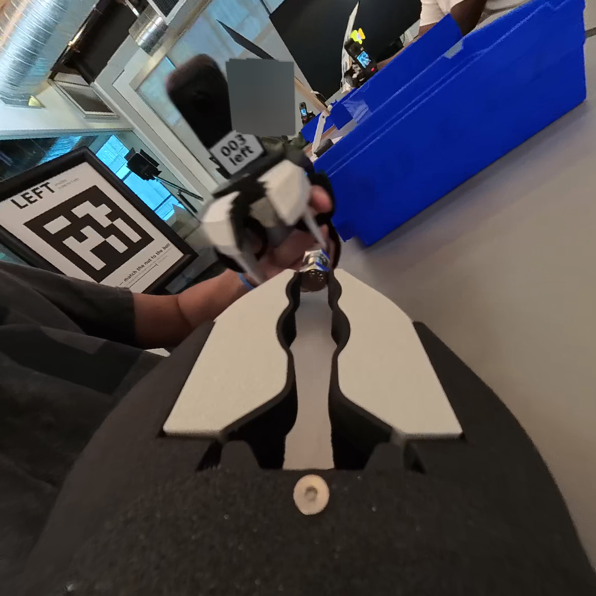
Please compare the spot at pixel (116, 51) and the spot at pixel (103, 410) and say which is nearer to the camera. the spot at pixel (103, 410)
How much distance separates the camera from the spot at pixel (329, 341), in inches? 10.9 inches
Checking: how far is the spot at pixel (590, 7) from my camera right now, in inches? 17.5 inches
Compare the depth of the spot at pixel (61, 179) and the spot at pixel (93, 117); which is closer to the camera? the spot at pixel (61, 179)
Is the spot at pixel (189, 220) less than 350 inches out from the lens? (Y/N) Y
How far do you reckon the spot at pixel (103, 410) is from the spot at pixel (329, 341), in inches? 8.5 inches
